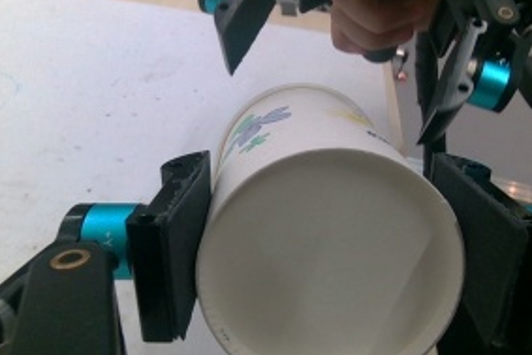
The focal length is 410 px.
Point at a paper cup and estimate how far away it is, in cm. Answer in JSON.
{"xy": [331, 252], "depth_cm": 8.2}
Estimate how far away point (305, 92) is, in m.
0.13
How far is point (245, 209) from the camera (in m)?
0.08
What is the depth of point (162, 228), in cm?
7.3
